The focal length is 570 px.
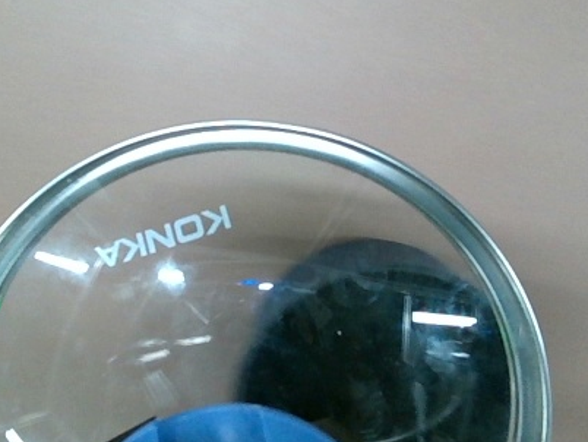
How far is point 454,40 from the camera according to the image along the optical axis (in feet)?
1.165

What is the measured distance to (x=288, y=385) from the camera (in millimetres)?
246

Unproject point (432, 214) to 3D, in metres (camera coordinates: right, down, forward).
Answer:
(0.045, -0.002, 0.185)

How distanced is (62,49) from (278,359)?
244 millimetres

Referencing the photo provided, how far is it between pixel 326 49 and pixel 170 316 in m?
0.193

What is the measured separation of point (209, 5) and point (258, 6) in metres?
0.030

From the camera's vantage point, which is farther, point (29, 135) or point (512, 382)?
point (29, 135)

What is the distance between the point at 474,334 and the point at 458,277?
2.1cm

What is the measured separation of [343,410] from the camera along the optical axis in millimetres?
240

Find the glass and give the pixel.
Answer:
(376, 350)

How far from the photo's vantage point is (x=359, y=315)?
239 mm

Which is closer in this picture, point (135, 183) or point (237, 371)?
point (237, 371)

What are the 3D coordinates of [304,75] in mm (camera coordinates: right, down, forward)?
(7, -92, 358)

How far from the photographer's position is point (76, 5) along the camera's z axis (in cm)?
34.8

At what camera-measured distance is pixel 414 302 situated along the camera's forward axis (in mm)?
225

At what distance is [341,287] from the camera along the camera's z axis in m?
0.240

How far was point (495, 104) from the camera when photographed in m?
0.362

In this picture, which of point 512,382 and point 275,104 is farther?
point 275,104
